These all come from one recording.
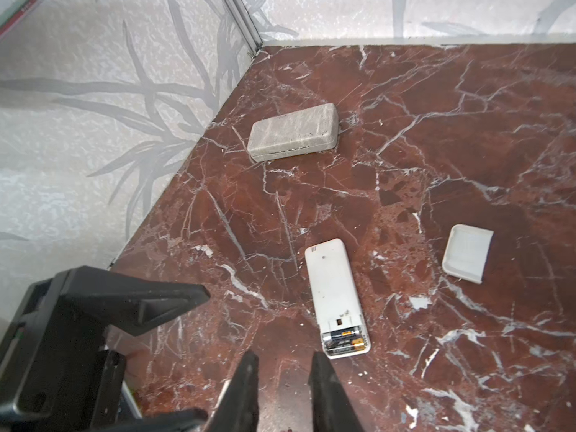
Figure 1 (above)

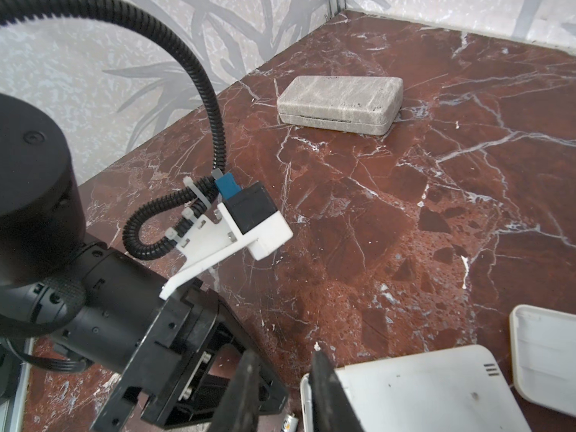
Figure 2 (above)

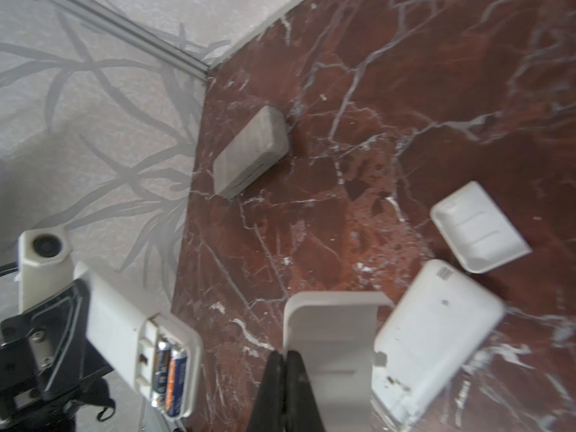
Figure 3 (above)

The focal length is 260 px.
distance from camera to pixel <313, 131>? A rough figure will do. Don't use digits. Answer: thirty-four centimetres
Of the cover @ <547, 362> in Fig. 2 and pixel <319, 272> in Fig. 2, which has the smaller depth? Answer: the cover @ <547, 362> in Fig. 2
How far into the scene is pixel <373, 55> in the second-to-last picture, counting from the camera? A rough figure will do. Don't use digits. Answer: forty-three centimetres
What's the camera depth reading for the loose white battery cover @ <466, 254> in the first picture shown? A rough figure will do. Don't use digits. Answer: twenty-nine centimetres
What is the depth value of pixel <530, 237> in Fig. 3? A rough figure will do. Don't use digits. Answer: eighteen centimetres
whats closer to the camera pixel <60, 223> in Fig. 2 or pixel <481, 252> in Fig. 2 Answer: pixel <60, 223> in Fig. 2
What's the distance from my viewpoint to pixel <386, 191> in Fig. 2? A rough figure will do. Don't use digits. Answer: twenty-eight centimetres
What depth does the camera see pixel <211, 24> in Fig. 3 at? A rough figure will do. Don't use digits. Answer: fifty-three centimetres
